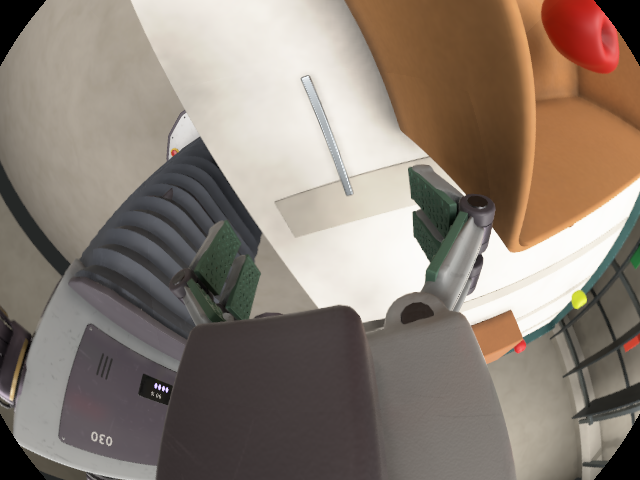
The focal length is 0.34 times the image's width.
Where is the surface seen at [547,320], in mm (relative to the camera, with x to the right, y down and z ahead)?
(1971, 698, 1065)

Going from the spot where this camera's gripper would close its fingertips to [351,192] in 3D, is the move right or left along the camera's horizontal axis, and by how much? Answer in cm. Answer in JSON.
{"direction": "right", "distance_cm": 4.3}

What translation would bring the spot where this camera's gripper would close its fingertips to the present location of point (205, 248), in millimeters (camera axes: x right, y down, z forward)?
(-64, 13, -28)

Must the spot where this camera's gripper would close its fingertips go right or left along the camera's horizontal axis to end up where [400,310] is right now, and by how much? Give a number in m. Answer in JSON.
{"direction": "right", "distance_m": 0.017}

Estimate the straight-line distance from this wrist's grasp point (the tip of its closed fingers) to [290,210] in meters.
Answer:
0.211

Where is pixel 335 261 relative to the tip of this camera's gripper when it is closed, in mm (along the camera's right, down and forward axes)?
(28, 50, 290)

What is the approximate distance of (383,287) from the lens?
0.493 metres

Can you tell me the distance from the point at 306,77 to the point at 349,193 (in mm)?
172

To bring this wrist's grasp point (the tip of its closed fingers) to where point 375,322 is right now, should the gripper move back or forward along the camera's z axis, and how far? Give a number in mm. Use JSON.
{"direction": "back", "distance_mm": 83}

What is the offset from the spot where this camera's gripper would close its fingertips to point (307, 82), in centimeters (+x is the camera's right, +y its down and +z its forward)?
(-1.7, -17.3, 7.1)

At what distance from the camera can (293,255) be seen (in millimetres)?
414

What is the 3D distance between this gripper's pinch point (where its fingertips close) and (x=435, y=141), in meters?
0.116

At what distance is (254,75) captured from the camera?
0.659 feet

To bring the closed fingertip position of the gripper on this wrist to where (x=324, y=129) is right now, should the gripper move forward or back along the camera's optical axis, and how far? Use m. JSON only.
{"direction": "forward", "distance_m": 0.113}

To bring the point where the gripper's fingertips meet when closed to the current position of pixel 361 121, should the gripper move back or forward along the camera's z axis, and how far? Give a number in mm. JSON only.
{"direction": "forward", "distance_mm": 110}

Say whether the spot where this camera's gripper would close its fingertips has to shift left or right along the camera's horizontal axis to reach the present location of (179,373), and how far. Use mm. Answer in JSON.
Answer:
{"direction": "left", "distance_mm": 25}

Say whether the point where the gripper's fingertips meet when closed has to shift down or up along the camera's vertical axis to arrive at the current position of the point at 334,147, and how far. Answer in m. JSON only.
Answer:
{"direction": "up", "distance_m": 0.111}

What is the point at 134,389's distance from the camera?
0.623ft
